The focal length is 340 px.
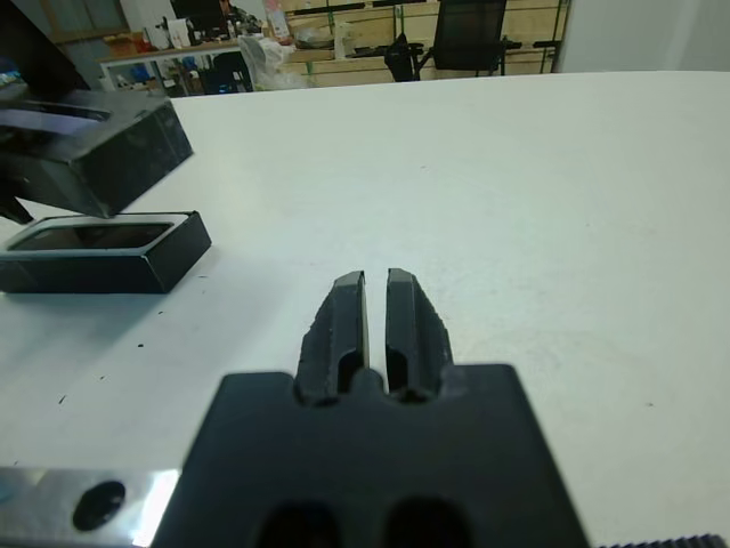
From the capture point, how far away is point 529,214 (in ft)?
0.675

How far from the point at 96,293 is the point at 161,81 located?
472.6cm

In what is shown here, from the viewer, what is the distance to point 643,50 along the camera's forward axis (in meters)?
1.947

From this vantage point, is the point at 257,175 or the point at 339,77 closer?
the point at 257,175

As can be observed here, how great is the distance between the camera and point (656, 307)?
0.138 meters

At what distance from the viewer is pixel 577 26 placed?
6.564 ft

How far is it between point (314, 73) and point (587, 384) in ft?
9.758

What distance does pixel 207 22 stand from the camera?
3399mm

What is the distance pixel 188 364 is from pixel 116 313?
0.061 m

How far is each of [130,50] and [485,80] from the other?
4042 millimetres

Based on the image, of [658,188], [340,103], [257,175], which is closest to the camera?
[658,188]

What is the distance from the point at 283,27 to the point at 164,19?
1572 millimetres

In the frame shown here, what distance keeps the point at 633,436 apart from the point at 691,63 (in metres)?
2.861

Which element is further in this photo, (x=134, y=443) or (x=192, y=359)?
(x=192, y=359)

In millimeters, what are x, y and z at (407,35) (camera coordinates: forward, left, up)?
(2349, -214, 1790)

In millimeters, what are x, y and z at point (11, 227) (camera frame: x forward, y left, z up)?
(248, 278, 50)

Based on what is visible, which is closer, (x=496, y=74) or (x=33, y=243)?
(x=33, y=243)

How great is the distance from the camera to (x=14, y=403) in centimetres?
12.3

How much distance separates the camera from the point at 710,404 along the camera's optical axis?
10.4 centimetres

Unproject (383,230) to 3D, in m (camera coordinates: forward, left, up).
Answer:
(0.204, -0.004, 0.038)

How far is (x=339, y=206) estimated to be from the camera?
23.6cm

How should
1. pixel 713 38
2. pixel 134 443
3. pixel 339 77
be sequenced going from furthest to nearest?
1. pixel 339 77
2. pixel 713 38
3. pixel 134 443

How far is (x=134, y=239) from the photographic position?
173 millimetres
